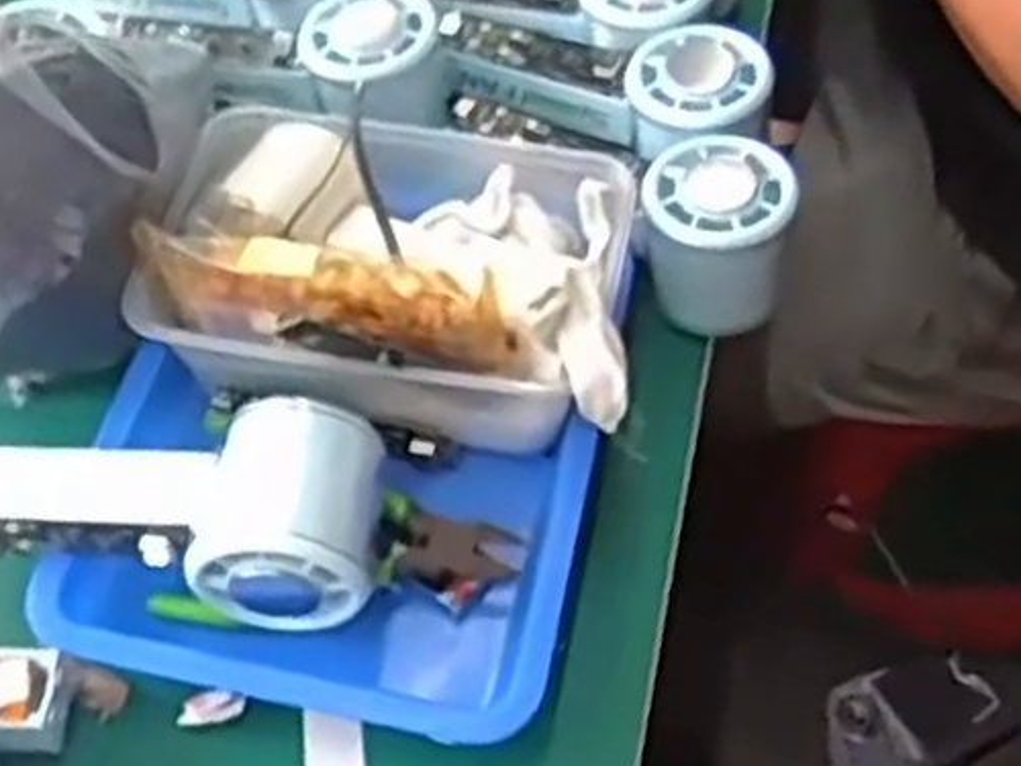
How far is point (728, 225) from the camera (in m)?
0.509
